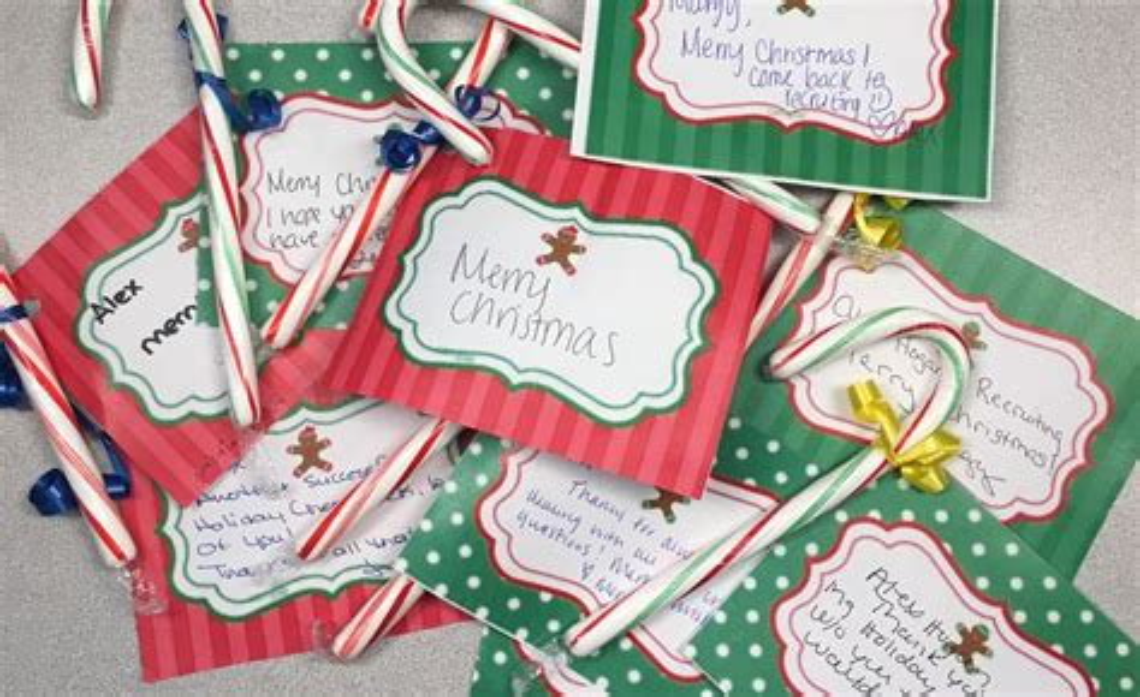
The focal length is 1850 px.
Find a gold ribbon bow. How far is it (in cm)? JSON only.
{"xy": [888, 438], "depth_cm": 55.1}
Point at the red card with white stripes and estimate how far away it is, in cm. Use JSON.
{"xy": [566, 306], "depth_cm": 55.5}
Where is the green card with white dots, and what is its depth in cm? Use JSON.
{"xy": [347, 150], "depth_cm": 57.8}
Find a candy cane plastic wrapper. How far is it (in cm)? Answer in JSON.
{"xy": [806, 496], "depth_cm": 55.2}
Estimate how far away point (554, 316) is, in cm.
55.5
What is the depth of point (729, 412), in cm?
56.3
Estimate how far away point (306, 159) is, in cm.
57.8
